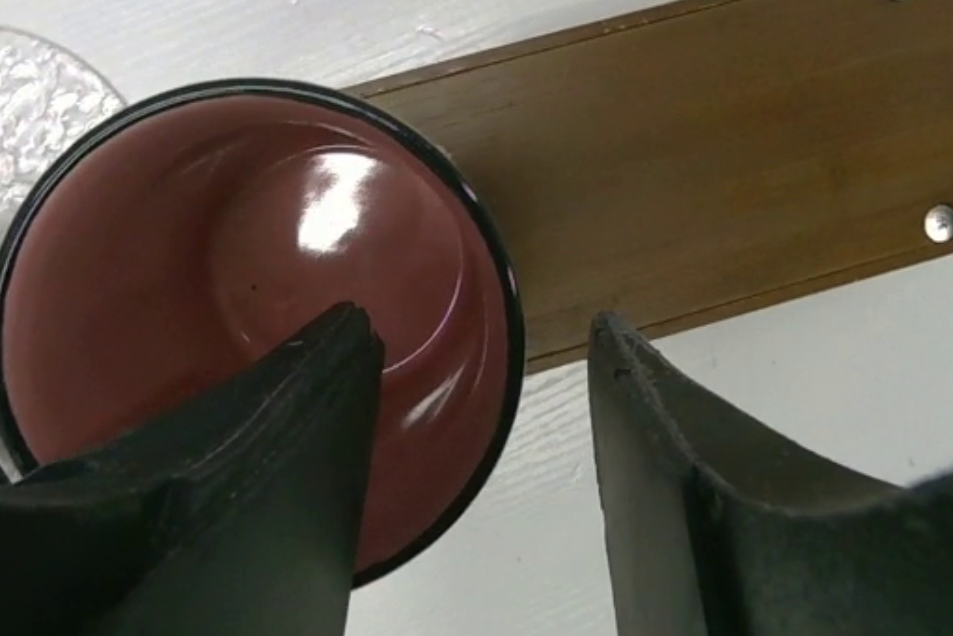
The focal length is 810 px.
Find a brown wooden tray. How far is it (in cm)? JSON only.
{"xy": [711, 146], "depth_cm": 25.3}
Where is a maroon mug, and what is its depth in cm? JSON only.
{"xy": [248, 202], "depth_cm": 20.1}
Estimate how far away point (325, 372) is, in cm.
10.8
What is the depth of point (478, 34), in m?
0.270
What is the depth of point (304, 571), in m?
0.095
